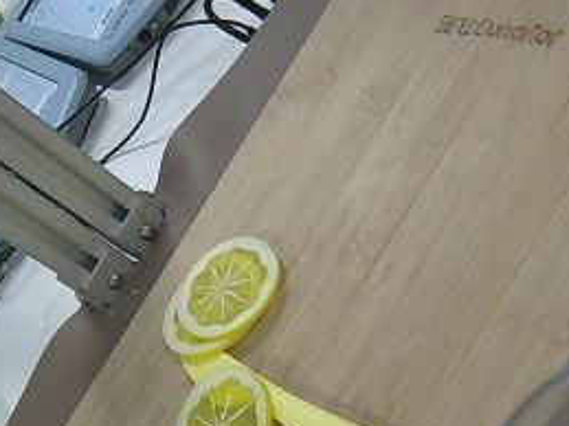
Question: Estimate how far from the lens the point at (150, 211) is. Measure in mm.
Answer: 575 mm.

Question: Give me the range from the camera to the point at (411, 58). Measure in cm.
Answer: 50.9 cm.

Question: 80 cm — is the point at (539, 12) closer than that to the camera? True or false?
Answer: True.

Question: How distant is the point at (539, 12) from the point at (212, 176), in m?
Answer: 0.195 m.

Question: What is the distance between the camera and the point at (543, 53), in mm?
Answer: 460 mm.

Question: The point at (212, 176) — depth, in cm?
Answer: 57.3 cm.

